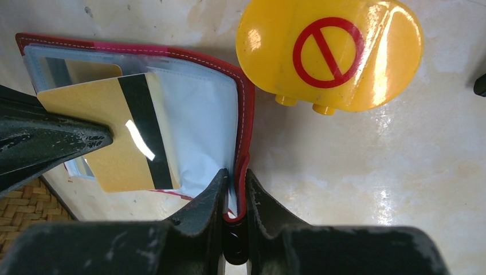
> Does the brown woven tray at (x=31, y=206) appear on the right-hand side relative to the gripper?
No.
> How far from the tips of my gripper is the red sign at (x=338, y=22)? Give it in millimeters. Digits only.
97
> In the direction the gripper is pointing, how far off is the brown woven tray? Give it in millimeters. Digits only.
8
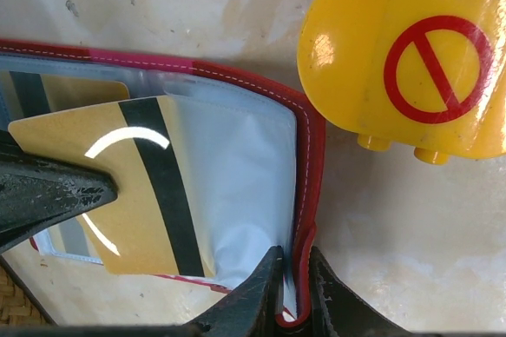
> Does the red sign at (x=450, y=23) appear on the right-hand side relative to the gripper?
Yes.
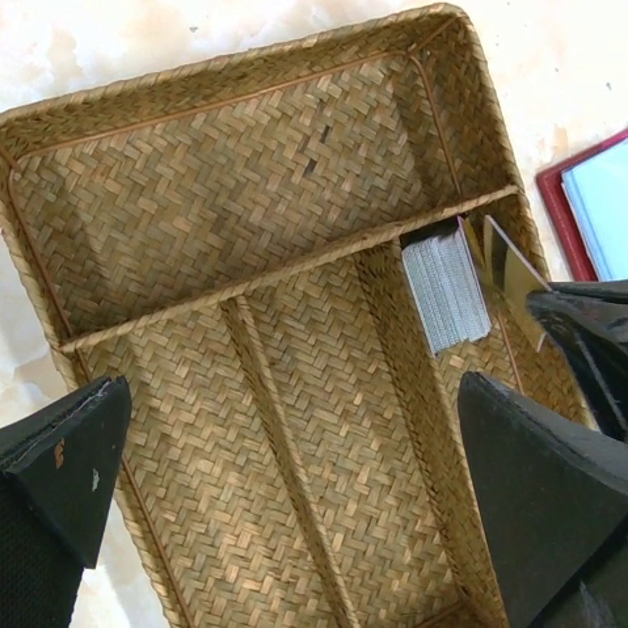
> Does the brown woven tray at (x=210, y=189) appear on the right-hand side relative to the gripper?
No.
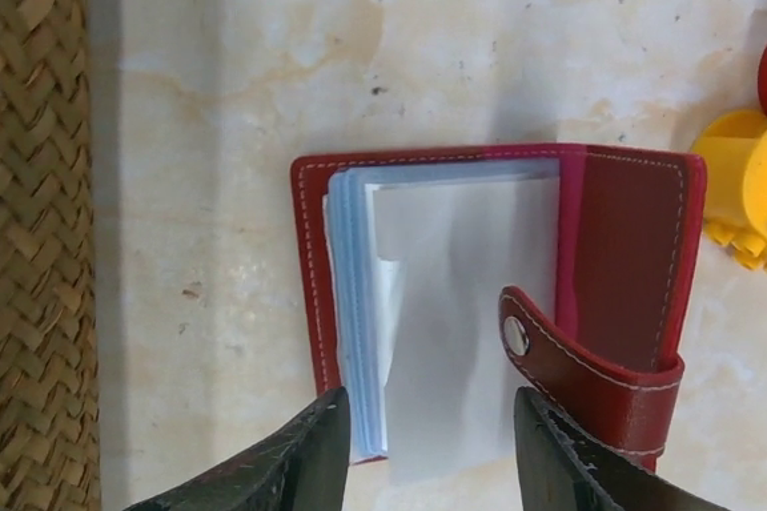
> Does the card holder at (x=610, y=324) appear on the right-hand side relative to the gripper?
Yes.
